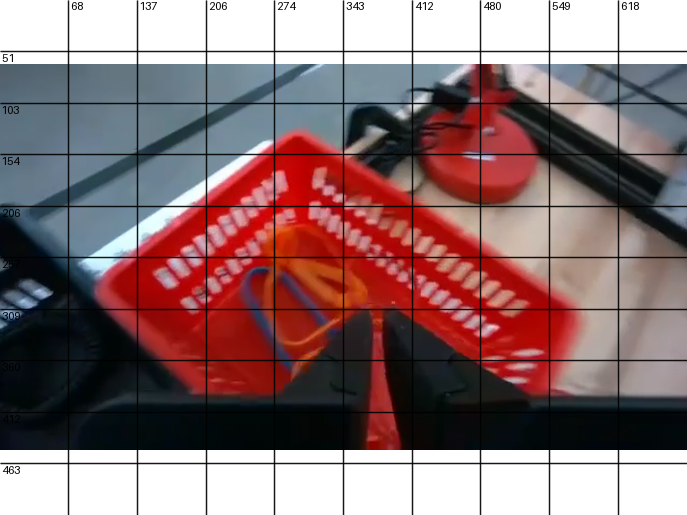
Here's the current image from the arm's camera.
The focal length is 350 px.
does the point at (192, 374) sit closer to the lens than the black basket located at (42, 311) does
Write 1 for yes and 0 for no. 1
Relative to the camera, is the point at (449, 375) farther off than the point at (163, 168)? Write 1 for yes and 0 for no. 0
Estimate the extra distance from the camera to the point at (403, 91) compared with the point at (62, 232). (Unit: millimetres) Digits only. 565
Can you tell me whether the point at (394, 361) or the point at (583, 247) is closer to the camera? point at (394, 361)
